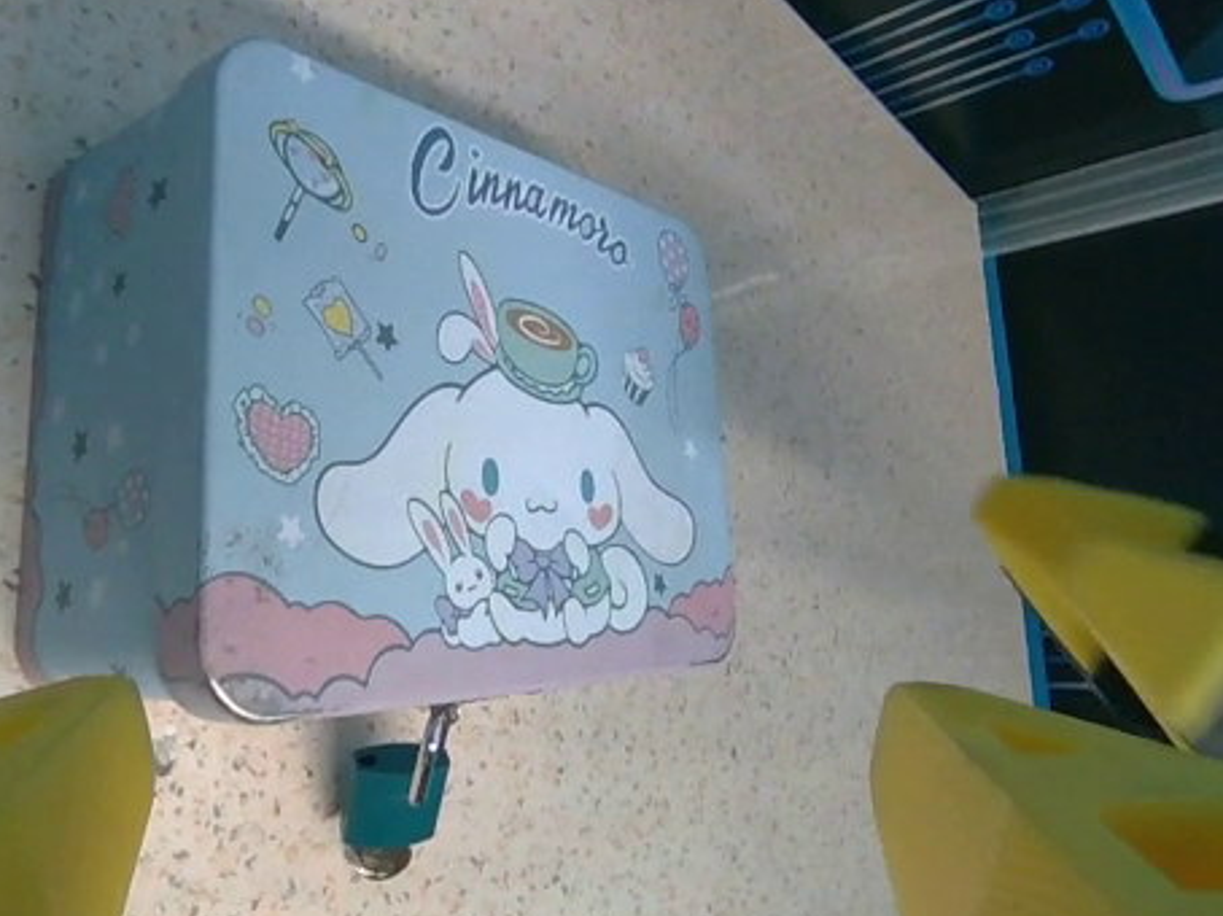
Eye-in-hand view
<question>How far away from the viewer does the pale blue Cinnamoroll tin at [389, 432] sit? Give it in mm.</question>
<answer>210 millimeters</answer>
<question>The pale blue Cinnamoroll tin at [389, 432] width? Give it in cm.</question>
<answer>12.8 centimeters</answer>
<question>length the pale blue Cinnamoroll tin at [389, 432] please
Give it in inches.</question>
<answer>7.2 inches</answer>
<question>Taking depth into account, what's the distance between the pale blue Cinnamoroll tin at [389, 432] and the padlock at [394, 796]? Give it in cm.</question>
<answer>10.9 centimeters</answer>
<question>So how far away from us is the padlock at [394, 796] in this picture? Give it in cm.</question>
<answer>26.2 centimeters</answer>
